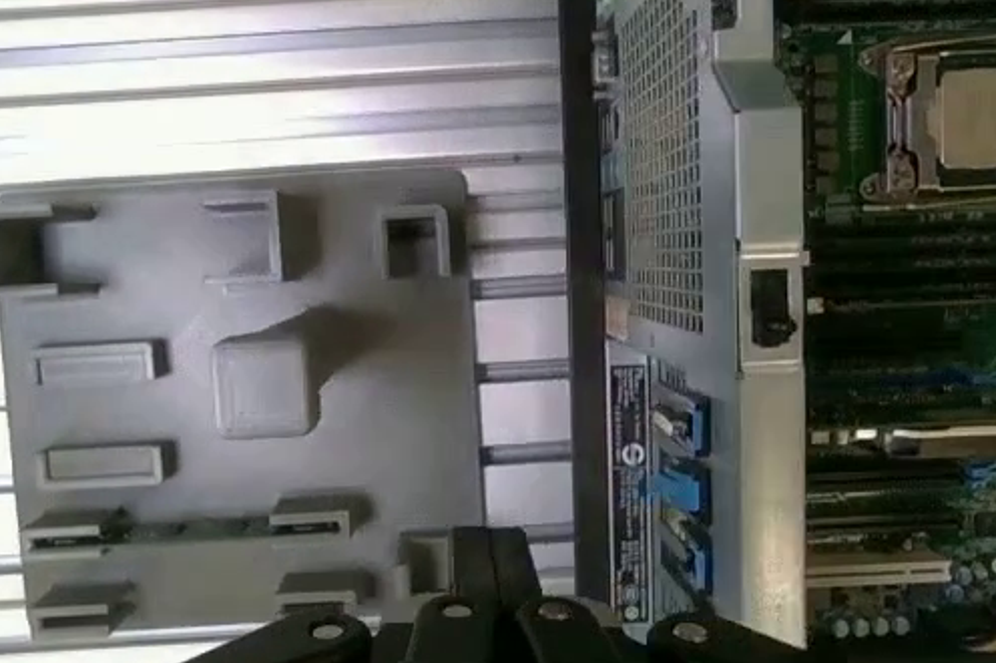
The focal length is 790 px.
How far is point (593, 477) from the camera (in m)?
0.36
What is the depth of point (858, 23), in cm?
34.3
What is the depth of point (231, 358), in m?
0.23
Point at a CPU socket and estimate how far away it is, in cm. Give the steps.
Pixel: (976, 113)
Edges: (965, 35), (965, 205)
Span in the image = 205 − 35 = 170 px
Physical span ≈ 7.4 cm
Depth = focal length × physical span / span in the image = 790 × 7.4 / 170 = 34.4 cm
